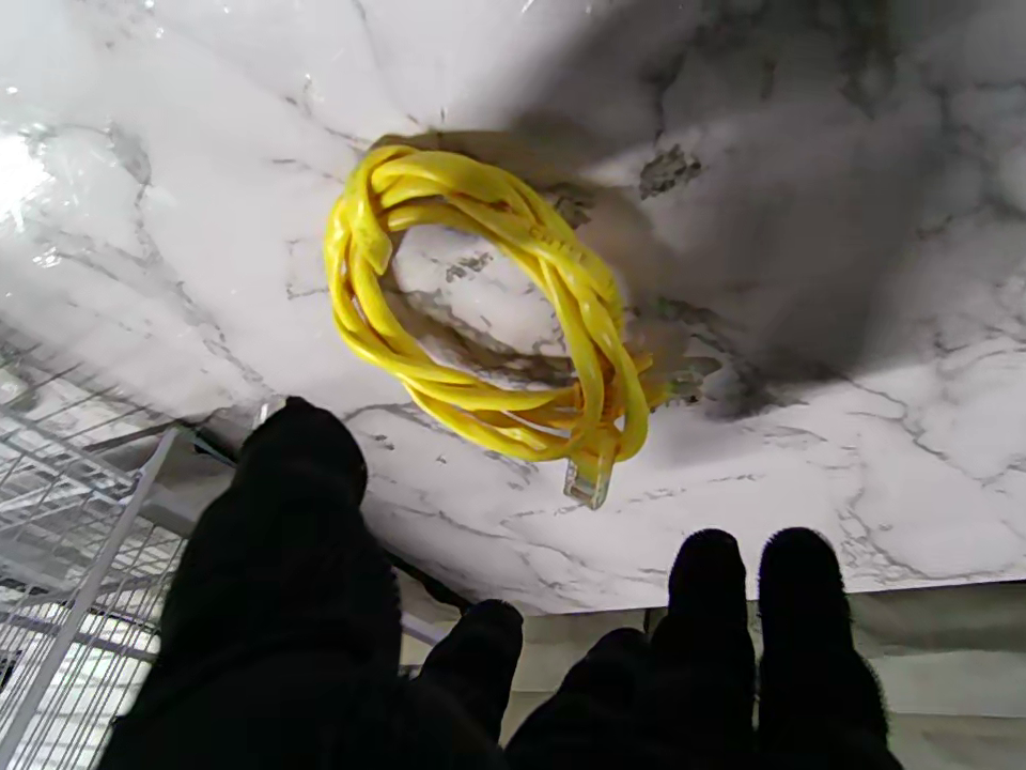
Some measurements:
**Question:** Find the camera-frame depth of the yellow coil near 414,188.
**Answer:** 12.3cm

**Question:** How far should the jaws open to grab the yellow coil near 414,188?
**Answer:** 9.3cm

